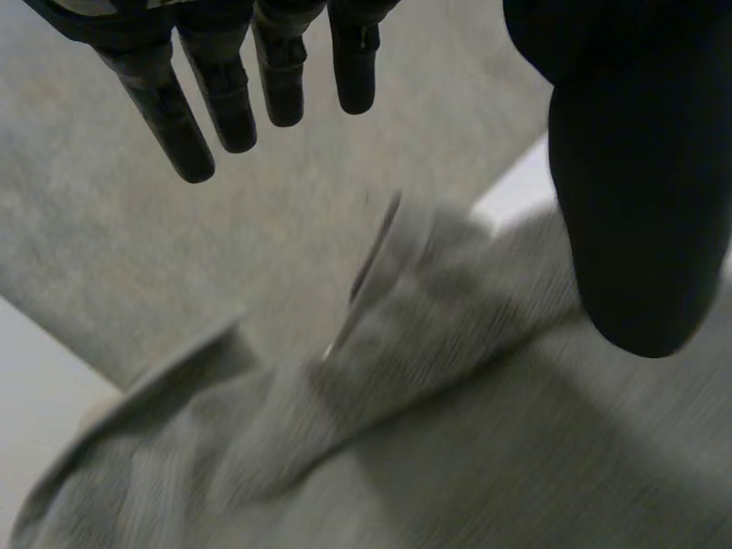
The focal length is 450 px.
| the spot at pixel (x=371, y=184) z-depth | 543 millimeters |
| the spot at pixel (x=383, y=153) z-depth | 541 millimeters |
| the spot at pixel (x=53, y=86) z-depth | 451 millimeters |
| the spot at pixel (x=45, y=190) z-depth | 463 millimeters |
